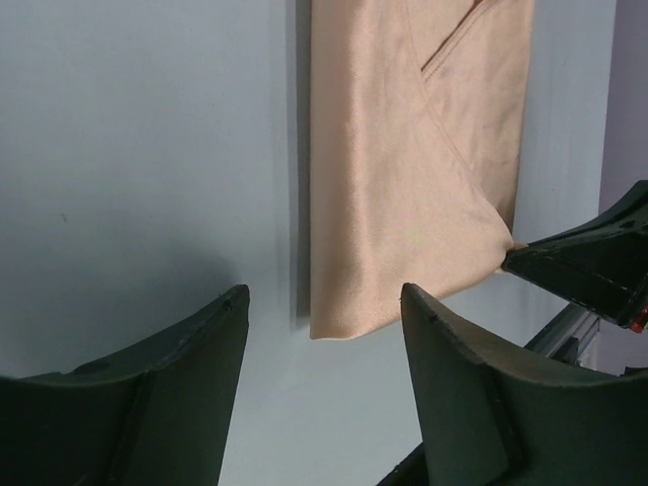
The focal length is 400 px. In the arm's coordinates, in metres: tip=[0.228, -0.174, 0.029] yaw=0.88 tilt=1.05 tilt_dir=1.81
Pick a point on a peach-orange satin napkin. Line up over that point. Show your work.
Peach-orange satin napkin: pixel (419, 80)
Spot straight below the gripper: (280, 284)
Offset right in the picture ~ 0.080 m
Offset up in the picture ~ 0.095 m
Picture right, in the arm's axes = (cos(yaw), sin(yaw)) = (cos(0.88), sin(0.88)) = (0.637, 0.771)
Picture up, in the arm's axes = (-sin(yaw), cos(yaw)) = (-0.771, 0.637)
Move = offset right * picture right + offset up * picture up = 0.080 * (0.637, 0.771) + 0.095 * (-0.771, 0.637) = (-0.022, 0.122) m
New position = tip + move = (0.228, -0.174) + (-0.022, 0.122) = (0.206, -0.052) m
Distance to move = sqrt((-0.022)**2 + 0.122**2) = 0.124 m
Already lined up (within 0.02 m)? 0.124 >= 0.02, so no
